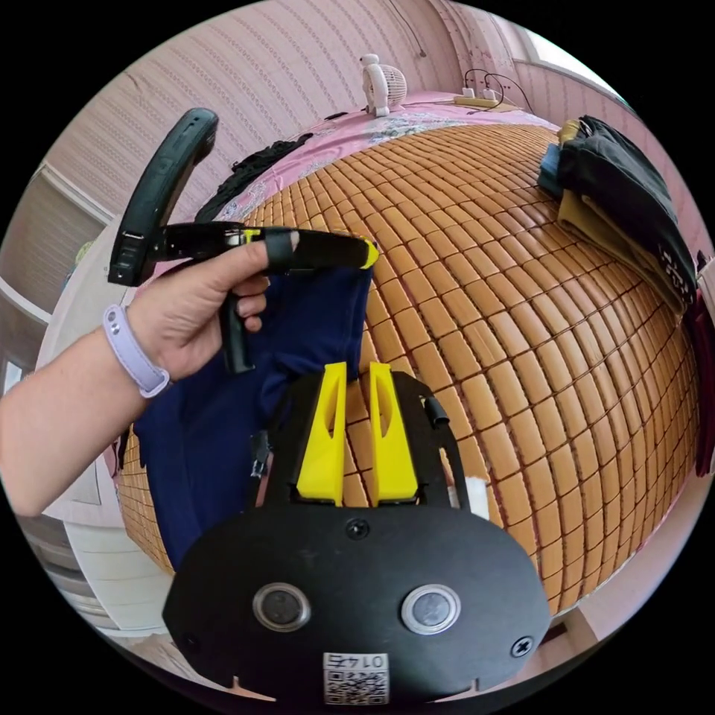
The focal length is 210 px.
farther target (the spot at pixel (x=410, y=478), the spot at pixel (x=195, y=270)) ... the spot at pixel (x=195, y=270)
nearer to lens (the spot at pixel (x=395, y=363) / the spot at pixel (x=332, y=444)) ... the spot at pixel (x=332, y=444)
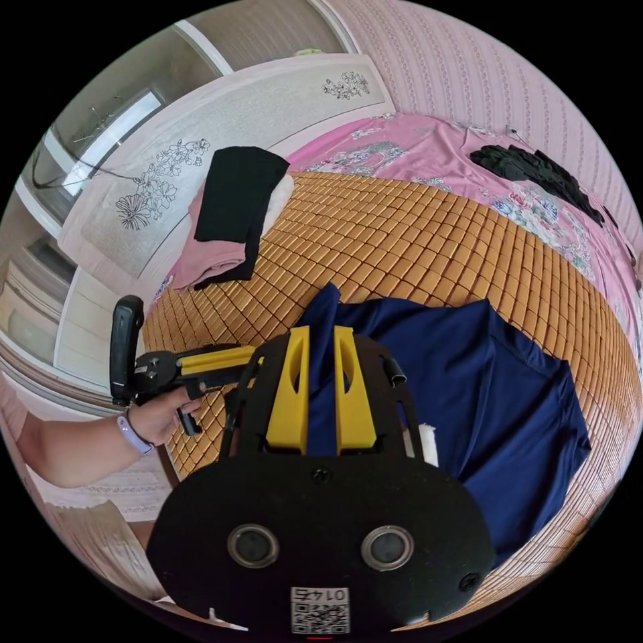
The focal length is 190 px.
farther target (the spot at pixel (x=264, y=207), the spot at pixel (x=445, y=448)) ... the spot at pixel (x=264, y=207)
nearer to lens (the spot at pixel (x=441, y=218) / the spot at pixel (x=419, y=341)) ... the spot at pixel (x=419, y=341)
